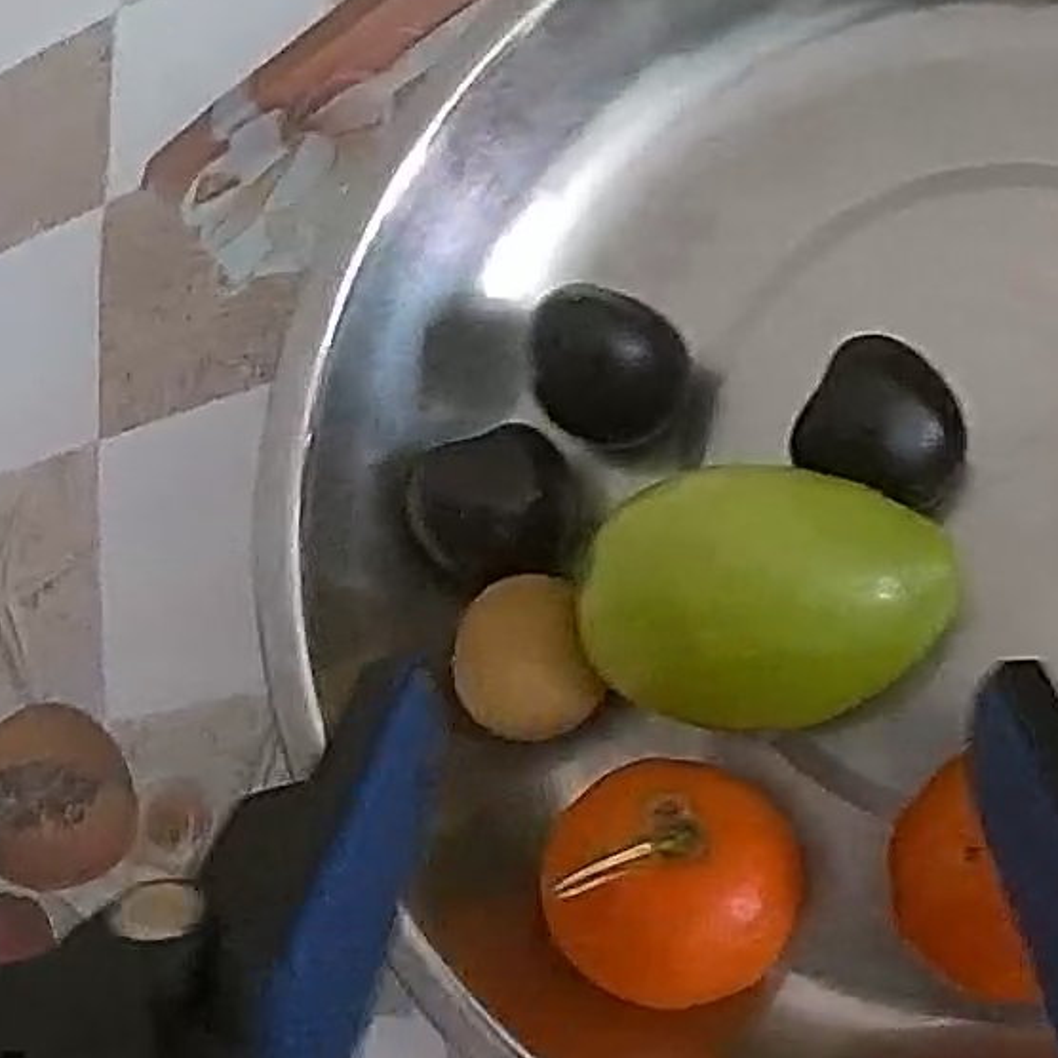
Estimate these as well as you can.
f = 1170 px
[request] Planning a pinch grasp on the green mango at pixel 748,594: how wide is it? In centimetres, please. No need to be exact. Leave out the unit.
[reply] 4
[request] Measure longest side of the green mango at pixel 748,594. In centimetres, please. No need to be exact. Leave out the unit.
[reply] 5
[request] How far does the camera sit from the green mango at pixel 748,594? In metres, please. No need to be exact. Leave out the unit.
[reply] 0.15
